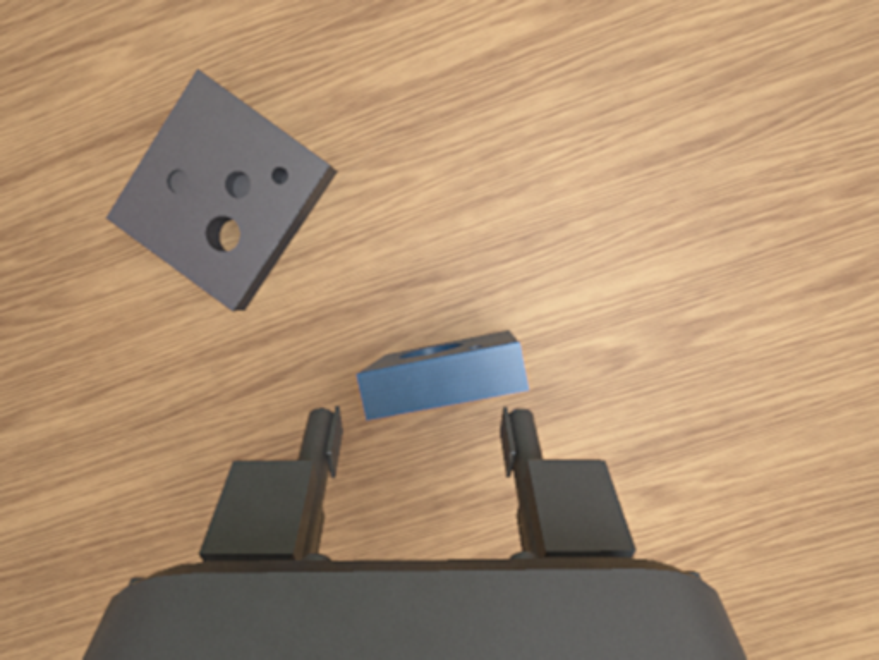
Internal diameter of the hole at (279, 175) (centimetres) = 1
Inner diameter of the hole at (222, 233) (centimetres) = 2
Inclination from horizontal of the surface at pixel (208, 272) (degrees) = 0
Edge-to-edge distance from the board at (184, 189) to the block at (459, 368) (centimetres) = 8
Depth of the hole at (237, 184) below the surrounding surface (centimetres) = 1
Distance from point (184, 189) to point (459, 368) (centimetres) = 19
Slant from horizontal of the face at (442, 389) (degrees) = 0
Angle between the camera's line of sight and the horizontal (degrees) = 84
